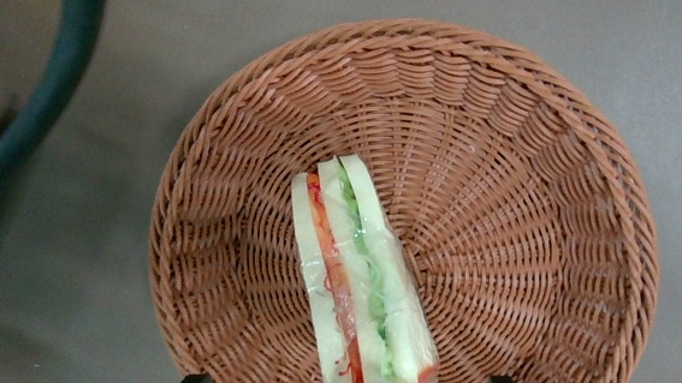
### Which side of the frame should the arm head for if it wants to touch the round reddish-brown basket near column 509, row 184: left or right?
Right

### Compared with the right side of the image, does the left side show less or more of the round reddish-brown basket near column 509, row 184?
Less

